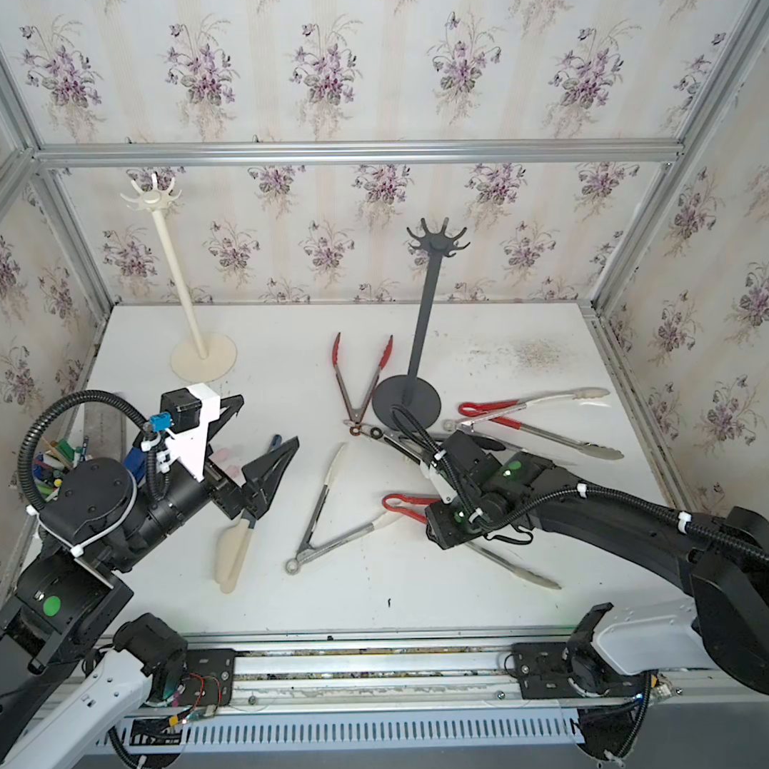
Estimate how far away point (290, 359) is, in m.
1.125
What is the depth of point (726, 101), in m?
0.886
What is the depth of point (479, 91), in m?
0.924
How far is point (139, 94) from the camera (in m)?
0.909
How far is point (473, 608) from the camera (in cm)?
81.8
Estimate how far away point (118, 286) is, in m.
1.229
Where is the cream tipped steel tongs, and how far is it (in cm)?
(306, 550), 85.1 cm
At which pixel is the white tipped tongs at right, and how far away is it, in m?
(577, 395), 1.067 m
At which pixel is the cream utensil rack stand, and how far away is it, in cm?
(200, 359), 111.8 cm
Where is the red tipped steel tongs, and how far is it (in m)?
(355, 413), 1.024 m
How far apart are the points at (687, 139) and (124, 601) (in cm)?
114.0
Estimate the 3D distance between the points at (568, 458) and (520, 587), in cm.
26.9
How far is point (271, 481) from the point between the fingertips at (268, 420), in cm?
7.3
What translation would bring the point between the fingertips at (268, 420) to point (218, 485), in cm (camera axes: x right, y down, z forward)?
-3.5, 5.1, -9.0
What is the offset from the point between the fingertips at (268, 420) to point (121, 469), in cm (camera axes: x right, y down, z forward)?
-10.3, 2.3, -14.9
